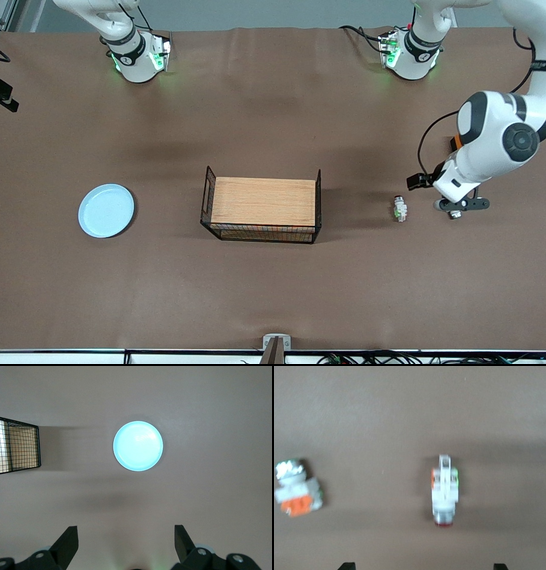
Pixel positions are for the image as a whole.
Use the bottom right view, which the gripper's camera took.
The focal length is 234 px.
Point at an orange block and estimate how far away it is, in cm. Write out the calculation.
Pixel: (298, 493)
Edges: (288, 460), (304, 513)
Span in the image = √((304 − 288)² + (513 − 460)²) = 55 px
True span ≈ 6.4 cm
Distance from the camera = focal length × true span / span in the image = 234 × 6.4 / 55 = 27.2 cm
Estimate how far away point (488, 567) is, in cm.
33.2
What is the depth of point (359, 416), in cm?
27.4
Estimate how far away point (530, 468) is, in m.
0.300
